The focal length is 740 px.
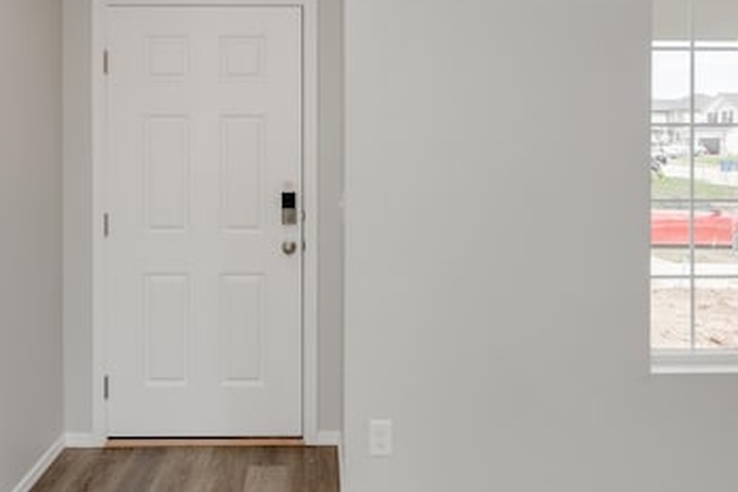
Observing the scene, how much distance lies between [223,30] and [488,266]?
5.60 feet

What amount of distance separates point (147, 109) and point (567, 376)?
2.18m

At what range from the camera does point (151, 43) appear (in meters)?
3.37

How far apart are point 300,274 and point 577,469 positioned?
1486 millimetres

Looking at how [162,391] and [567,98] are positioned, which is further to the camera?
[162,391]

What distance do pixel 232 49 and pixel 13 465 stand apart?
1970 millimetres

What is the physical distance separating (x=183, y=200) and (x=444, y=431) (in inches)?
63.9

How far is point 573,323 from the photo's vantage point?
2686 millimetres

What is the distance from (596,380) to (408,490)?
0.78 meters

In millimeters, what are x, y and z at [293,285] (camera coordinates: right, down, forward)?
(-361, 179, 3538)

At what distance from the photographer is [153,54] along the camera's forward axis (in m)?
3.37

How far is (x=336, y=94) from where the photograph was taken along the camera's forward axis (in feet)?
11.3

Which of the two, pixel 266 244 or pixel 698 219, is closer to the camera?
pixel 698 219

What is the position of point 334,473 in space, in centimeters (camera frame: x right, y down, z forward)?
(-15, 97, 328)

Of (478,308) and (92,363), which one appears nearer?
(478,308)

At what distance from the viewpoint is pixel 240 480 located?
3197 mm

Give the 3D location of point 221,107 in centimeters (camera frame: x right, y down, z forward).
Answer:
(-70, -66, 341)

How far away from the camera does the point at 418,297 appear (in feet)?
8.70

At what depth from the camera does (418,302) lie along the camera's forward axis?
2653 millimetres

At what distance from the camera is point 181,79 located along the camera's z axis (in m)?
3.39

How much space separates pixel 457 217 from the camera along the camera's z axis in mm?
2630
